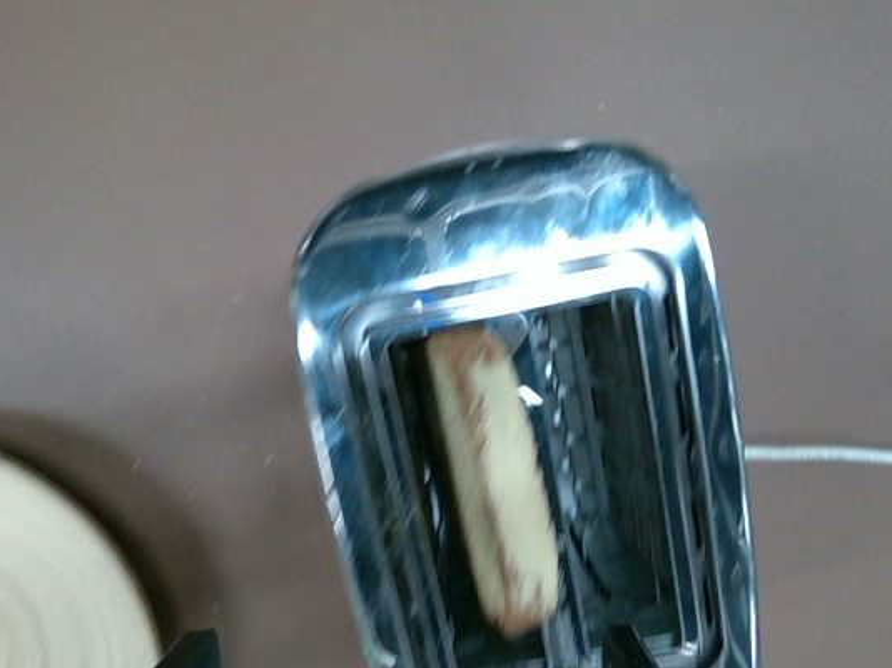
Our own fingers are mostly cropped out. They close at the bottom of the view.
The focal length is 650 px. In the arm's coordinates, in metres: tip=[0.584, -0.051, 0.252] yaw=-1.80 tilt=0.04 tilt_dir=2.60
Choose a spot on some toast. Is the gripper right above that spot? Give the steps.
Toast: pixel (493, 501)
Spot straight below the gripper: (426, 530)
Error right in the image ≈ 0.022 m
Error up in the image ≈ 0.024 m
Image right, in the arm's axes = (cos(yaw), sin(yaw)) = (cos(-1.80), sin(-1.80)) = (-0.227, -0.974)
Image up, in the arm's axes = (-sin(yaw), cos(yaw)) = (0.974, -0.227)
Move = error right · image right + error up · image up = 0.022 · (-0.227, -0.974) + 0.024 · (0.974, -0.227) = (0.018, -0.027) m
New position = tip + move = (0.584, -0.051) + (0.018, -0.027) = (0.602, -0.078) m
Length of the move = √(0.018² + (-0.027)²) = 0.032 m
Lined up (within 0.02 m)? 0.032 ≥ 0.02, so no
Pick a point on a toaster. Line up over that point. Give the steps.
Toaster: pixel (700, 334)
Spot straight below the gripper: (426, 530)
Error right in the image ≈ 0.097 m
Error up in the image ≈ 0.072 m
Image right, in the arm's axes = (cos(yaw), sin(yaw)) = (cos(-1.80), sin(-1.80)) = (-0.227, -0.974)
Image up, in the arm's axes = (-sin(yaw), cos(yaw)) = (0.974, -0.227)
Move = error right · image right + error up · image up = 0.097 · (-0.227, -0.974) + 0.072 · (0.974, -0.227) = (0.048, -0.111) m
New position = tip + move = (0.584, -0.051) + (0.048, -0.111) = (0.632, -0.162) m
Length of the move = √(0.048² + (-0.111)²) = 0.121 m
Lined up before the move (within 0.02 m)? 0.121 ≥ 0.02, so no
